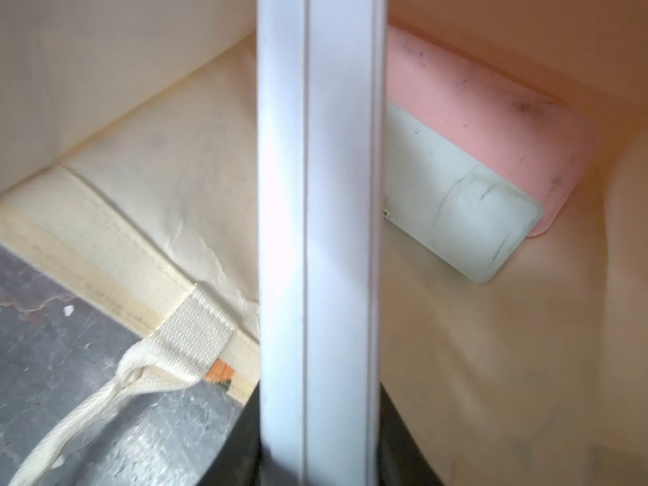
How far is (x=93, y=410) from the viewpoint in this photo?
0.422ft

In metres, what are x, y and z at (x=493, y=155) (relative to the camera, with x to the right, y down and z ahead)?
(0.110, -0.053, 0.182)

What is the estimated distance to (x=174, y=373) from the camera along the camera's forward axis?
0.141 m

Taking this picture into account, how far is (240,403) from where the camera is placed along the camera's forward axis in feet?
0.567

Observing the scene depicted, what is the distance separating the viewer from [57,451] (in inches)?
4.93

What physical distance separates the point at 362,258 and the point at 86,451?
206mm

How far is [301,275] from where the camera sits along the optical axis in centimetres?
6.1

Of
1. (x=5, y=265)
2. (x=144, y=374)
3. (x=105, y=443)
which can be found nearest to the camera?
(x=144, y=374)

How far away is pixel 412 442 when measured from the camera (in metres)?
0.068

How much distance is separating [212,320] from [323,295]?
0.380 ft

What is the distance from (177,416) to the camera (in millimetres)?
165

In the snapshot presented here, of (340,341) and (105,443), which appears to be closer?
(340,341)

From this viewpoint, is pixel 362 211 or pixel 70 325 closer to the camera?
pixel 362 211

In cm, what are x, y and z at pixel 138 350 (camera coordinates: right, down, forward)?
(-9.1, 4.9, 13.0)

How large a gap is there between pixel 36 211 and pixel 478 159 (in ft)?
0.741

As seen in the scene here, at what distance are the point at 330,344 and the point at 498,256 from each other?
17.6 centimetres

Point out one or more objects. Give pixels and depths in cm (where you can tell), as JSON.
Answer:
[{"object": "pale blue-white pencil case", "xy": [320, 210], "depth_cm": 6.0}, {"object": "pink case", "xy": [497, 127]}, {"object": "bag", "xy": [139, 189]}]

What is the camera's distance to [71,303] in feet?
0.578
